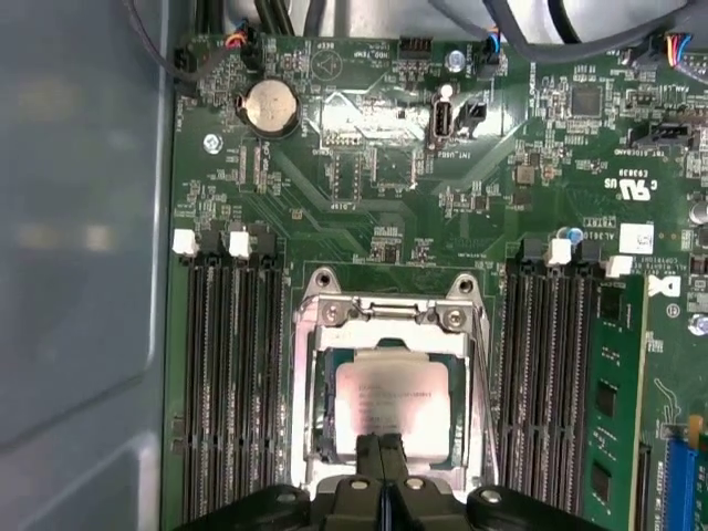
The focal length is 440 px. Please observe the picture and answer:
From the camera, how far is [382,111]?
0.566 feet

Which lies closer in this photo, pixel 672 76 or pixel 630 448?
pixel 630 448

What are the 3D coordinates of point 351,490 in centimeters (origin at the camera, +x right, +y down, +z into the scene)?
(0.0, 5.3, 10.4)

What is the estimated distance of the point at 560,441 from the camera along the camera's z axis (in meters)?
0.170

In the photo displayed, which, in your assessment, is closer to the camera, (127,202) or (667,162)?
(127,202)

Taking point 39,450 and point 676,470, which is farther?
point 676,470

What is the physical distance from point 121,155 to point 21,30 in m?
0.046

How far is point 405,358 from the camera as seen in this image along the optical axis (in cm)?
16.6

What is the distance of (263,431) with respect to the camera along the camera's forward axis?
174 millimetres

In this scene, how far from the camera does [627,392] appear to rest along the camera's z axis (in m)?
0.144

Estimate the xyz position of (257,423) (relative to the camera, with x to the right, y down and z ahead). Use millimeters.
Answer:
(-38, 61, 175)

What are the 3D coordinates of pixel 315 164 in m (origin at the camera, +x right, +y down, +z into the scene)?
(-0.014, -0.042, 0.174)

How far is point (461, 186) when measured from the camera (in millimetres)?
172

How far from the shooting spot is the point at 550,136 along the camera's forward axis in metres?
0.171

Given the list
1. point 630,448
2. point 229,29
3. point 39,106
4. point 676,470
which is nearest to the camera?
point 39,106

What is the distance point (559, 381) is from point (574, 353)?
1.2cm

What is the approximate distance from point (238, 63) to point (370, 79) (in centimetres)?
5.3

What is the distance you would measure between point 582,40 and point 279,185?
0.141 meters

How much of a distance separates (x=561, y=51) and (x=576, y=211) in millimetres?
60

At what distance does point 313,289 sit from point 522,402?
9.3 cm

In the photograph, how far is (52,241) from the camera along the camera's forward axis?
0.376 ft

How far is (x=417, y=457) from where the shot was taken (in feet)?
0.545

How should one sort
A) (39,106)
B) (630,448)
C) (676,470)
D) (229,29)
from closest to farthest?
1. (39,106)
2. (630,448)
3. (676,470)
4. (229,29)
